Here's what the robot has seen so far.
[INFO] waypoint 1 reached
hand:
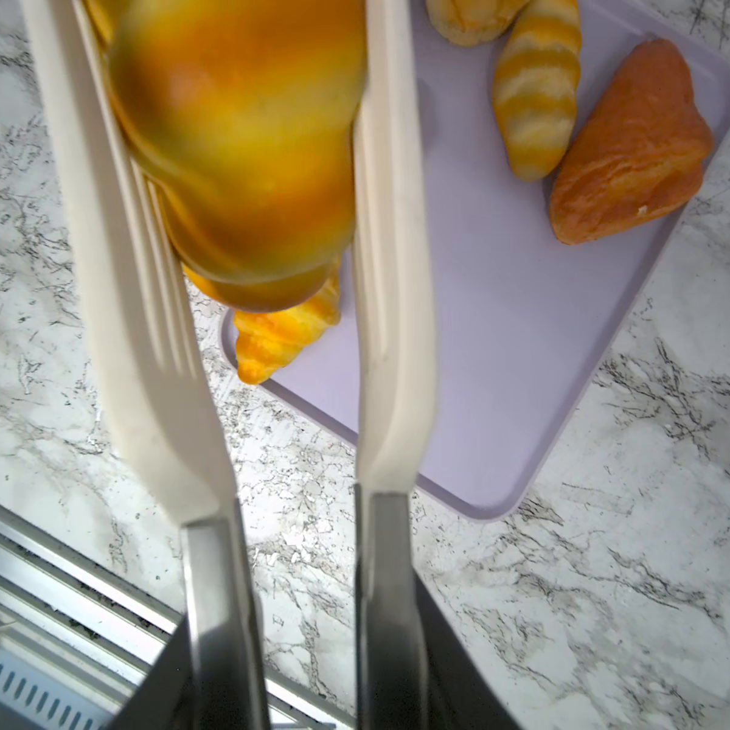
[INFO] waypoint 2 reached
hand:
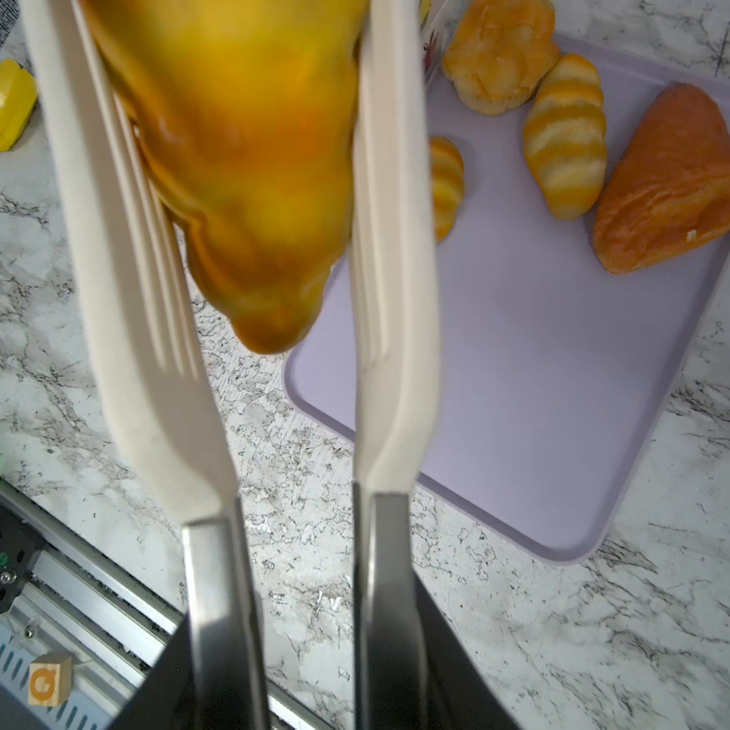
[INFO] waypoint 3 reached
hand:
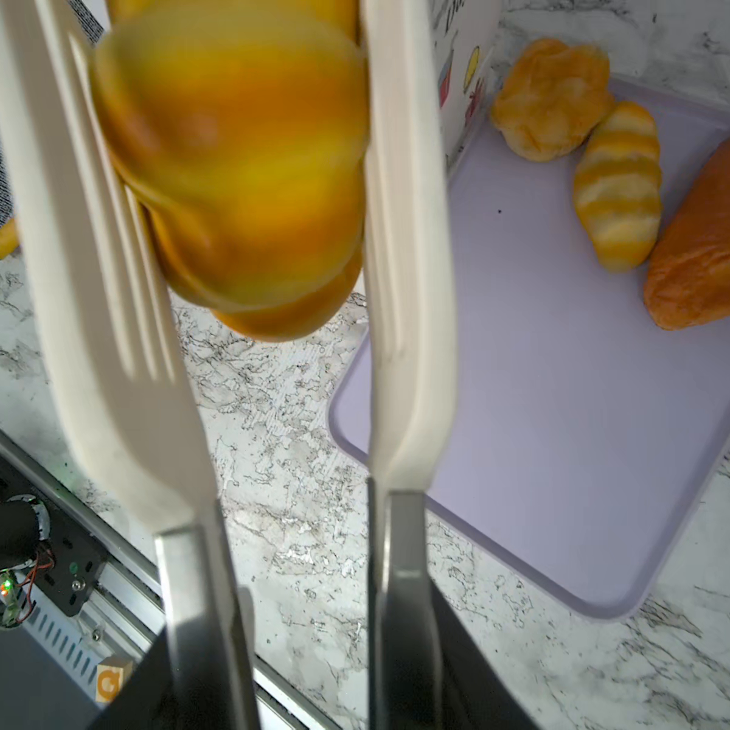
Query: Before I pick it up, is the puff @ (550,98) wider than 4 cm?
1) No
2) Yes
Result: 2) Yes
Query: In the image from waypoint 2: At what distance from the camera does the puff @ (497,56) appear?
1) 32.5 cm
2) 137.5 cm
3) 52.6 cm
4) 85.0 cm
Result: 1) 32.5 cm
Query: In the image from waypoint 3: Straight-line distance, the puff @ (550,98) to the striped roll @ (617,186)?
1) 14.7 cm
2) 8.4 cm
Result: 2) 8.4 cm
